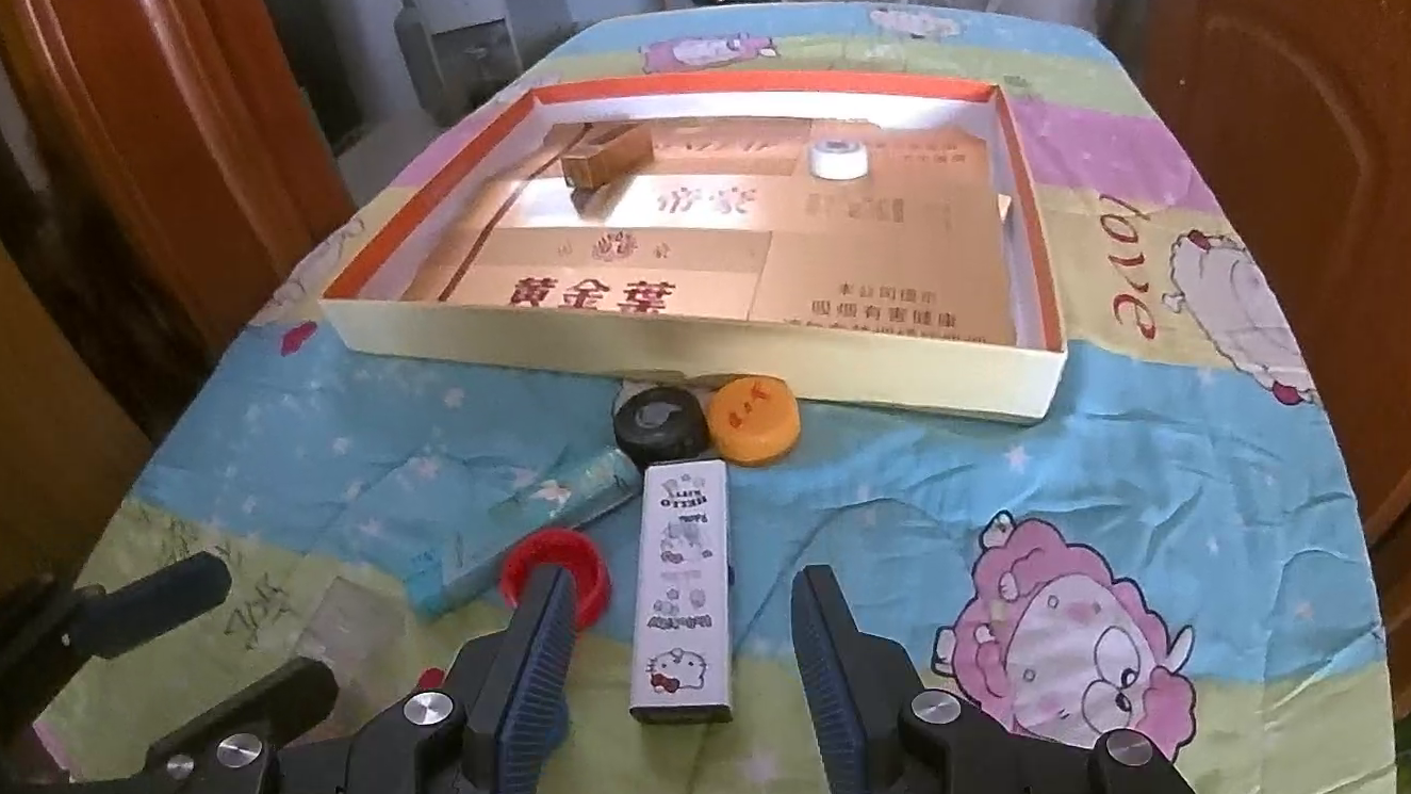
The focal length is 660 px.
Q: If the gripper picked up the white roll, would it bring it closer to the camera or farther from the camera to place it at the white box at 679,665?
A: Closer.
Q: For grasp planning: is the width of the black cap at 661,424 more than 13 mm? (yes/no)
A: Yes.
Q: For grasp planning: is the width of the yellow cap at 751,415 less than 70 mm? (yes/no)
A: Yes.
Q: Is the white box at 679,665 narrower than 60 mm or not? (yes/no)
A: Yes.
Q: If the black cap at 661,424 marks the destination, how far should the white box at 679,665 travel left/right, up/down and forward/back as the camera sees it?
A: Left by 6 mm, then up by 59 mm, then forward by 52 mm.
Q: Image-space vertical direction needed to move the white box at 679,665 onto the yellow cap at 751,415: up or down?
A: Up.
